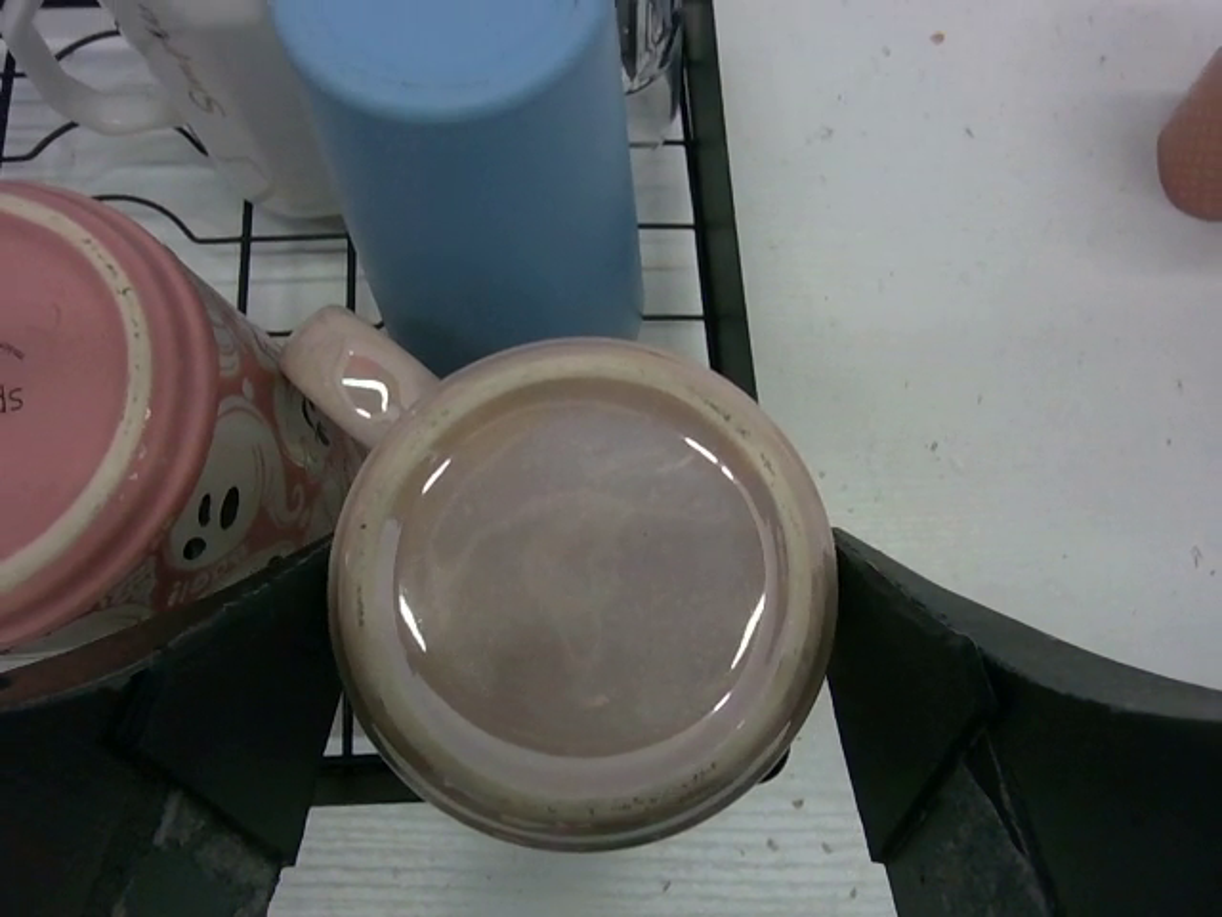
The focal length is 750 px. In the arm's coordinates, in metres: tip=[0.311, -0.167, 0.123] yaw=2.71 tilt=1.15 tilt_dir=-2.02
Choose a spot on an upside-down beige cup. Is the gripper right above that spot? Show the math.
Upside-down beige cup: pixel (583, 593)
Spot straight below the gripper: (581, 587)
Offset right in the image ≈ 0.001 m
Offset up in the image ≈ -0.006 m
Image right, in the arm's axes = (cos(yaw), sin(yaw)) = (cos(2.71), sin(2.71)) = (-0.908, 0.418)
Image up, in the arm's axes = (-sin(yaw), cos(yaw)) = (-0.418, -0.908)
Move = offset right × image right + offset up × image up = 0.001 × (-0.908, 0.418) + (-0.006) × (-0.418, -0.908) = (0.002, 0.006) m
New position = tip + move = (0.311, -0.167) + (0.002, 0.006) = (0.313, -0.161) m
Distance to move = √(0.002² + 0.006²) = 0.006 m
Lined up (within 0.02 m)? 0.006 < 0.02, so yes
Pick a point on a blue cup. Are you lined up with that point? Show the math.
Blue cup: pixel (487, 174)
Spot straight below the gripper: (581, 587)
Offset right in the image ≈ -0.017 m
Offset up in the image ≈ 0.069 m
Image right, in the arm's axes = (cos(yaw), sin(yaw)) = (cos(2.71), sin(2.71)) = (-0.908, 0.418)
Image up, in the arm's axes = (-sin(yaw), cos(yaw)) = (-0.418, -0.908)
Move = offset right × image right + offset up × image up = -0.017 × (-0.908, 0.418) + 0.069 × (-0.418, -0.908) = (-0.013, -0.070) m
New position = tip + move = (0.311, -0.167) + (-0.013, -0.070) = (0.298, -0.237) m
Distance to move = √((-0.013)² + (-0.070)²) = 0.071 m
Lined up (within 0.02 m)? 0.071 ≥ 0.02, so no
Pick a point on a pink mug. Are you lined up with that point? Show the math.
Pink mug: pixel (115, 404)
Spot straight below the gripper: (581, 587)
Offset right in the image ≈ -0.075 m
Offset up in the image ≈ 0.024 m
Image right, in the arm's axes = (cos(yaw), sin(yaw)) = (cos(2.71), sin(2.71)) = (-0.908, 0.418)
Image up, in the arm's axes = (-sin(yaw), cos(yaw)) = (-0.418, -0.908)
Move = offset right × image right + offset up × image up = -0.075 × (-0.908, 0.418) + 0.024 × (-0.418, -0.908) = (0.058, -0.053) m
New position = tip + move = (0.311, -0.167) + (0.058, -0.053) = (0.369, -0.220) m
Distance to move = √(0.058² + (-0.053)²) = 0.079 m
Lined up (within 0.02 m)? 0.079 ≥ 0.02, so no
